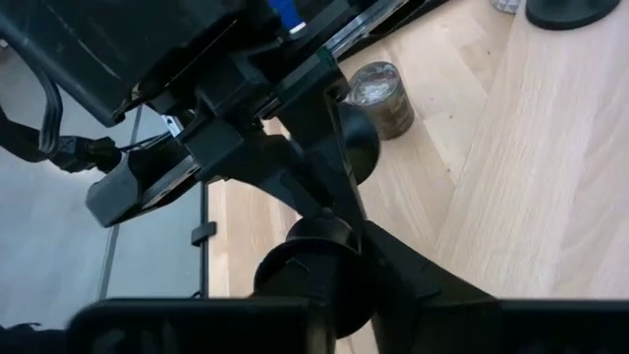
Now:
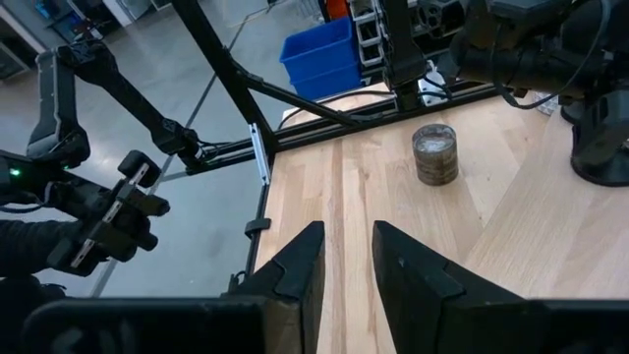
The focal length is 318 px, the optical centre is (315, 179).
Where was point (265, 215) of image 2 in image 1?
[209, 219]
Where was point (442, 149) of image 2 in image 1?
[386, 96]
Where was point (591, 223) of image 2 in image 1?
[593, 180]
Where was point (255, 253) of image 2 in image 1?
[206, 264]
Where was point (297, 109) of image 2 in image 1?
hidden
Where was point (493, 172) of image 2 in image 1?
[456, 106]
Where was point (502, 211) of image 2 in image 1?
[468, 183]
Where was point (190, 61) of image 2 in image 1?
hidden
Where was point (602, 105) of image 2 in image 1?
moved
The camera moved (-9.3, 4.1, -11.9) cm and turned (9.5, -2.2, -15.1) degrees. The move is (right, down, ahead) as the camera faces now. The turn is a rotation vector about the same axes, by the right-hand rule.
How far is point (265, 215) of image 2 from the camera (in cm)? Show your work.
Same point in image 1: (209, 219)
Lens distortion: small
Without the rotation = (209, 219) rotated by (-9.5, 2.2, 15.1) degrees = (206, 244)
Shift in x = 206 - 265 = -59 px
Pixels from centre = 206 - 315 = -109 px
Depth = (focal length · move right - pixels from centre · move ahead) / shift = (318 · (-9.3) - (-109) · (-11.9)) / (-59) = (-2957.4 - 1297.1) / (-59) = -4254.5 / (-59) = 72.1 cm
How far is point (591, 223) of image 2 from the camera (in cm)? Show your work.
Same point in image 1: (593, 180)
Lens distortion: small
Without the rotation = (593, 180) rotated by (-9.5, 2.2, 15.1) degrees = (608, 314)
Shift in y = 314 - 223 = 91 px
Pixels from centre = 314 - 179 = 135 px
Depth = (focal length · move down - pixels from centre · move ahead) / shift = (318 · 4.1 - 135 · (-11.9)) / 91 = (1303.8 - (-1606.5)) / 91 = 2910.3 / 91 = 32.0 cm
